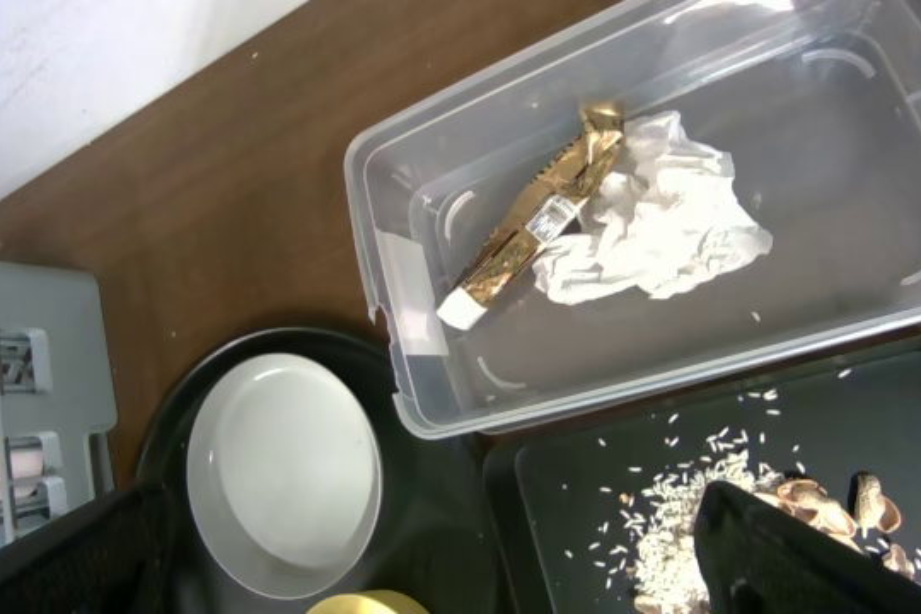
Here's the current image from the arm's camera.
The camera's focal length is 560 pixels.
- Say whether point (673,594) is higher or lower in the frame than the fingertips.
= lower
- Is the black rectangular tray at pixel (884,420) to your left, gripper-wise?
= no
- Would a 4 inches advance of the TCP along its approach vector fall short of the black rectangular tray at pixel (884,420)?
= yes
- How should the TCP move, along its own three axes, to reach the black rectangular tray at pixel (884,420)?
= right 9.6 inches, down 4.3 inches and forward 6.9 inches
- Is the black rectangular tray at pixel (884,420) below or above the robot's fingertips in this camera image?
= above
